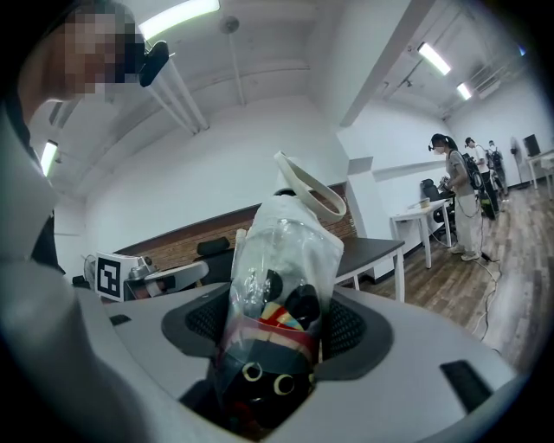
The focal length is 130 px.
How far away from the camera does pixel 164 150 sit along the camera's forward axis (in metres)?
1.554

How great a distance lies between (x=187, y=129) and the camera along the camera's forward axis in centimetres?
146.0

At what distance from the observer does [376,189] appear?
1.503 m

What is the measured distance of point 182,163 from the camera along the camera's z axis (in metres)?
1.544

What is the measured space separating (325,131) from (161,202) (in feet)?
8.425

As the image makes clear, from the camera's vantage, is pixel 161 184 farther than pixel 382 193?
No

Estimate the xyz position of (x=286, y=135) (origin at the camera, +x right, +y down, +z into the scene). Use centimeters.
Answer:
(13.5, -116.3, 161.4)

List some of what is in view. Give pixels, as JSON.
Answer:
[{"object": "folded umbrella", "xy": [279, 324]}, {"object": "clear bag", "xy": [289, 234]}]

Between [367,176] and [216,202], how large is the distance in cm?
200.1

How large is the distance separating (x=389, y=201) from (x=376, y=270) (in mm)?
1117

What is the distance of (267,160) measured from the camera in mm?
1573

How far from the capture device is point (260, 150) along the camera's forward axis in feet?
5.202

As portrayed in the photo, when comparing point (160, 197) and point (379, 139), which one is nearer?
point (160, 197)

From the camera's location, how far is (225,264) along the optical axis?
135.5 centimetres

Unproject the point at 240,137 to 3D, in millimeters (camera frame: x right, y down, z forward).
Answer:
(-510, -1147, 1600)

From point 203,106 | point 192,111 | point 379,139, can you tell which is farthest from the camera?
point 379,139

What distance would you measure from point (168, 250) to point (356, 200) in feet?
8.814

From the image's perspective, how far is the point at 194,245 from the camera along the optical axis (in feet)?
5.220
